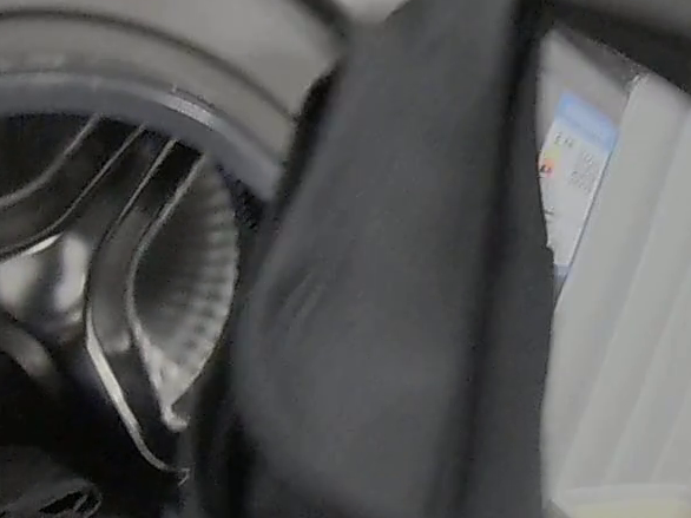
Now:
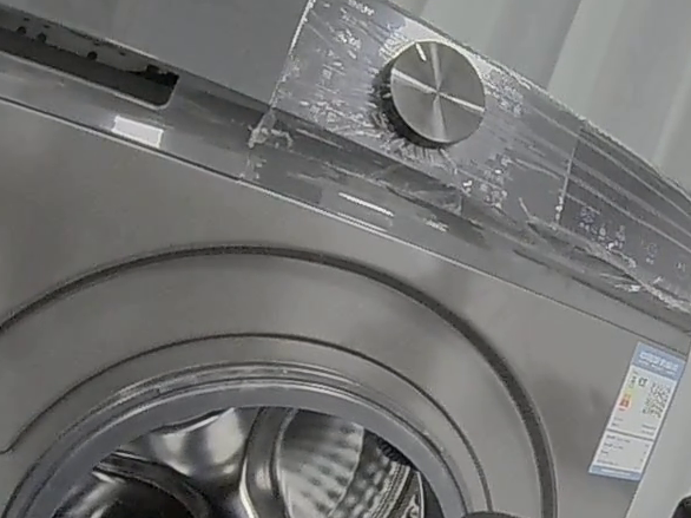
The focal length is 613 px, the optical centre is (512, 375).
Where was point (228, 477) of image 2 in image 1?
[75, 325]
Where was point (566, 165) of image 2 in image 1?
out of view
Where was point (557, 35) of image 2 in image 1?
out of view
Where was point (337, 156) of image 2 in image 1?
out of view
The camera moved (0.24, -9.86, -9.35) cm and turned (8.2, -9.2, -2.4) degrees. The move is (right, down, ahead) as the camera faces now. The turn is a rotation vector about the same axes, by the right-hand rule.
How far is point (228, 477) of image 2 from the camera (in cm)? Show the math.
In image 1: (75, 325)
Lens distortion: too large to triangulate
Estimated depth ≈ 60.5 cm
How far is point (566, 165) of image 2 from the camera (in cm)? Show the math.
In image 1: out of view, so can't triangulate
Estimated depth ≈ 38.9 cm
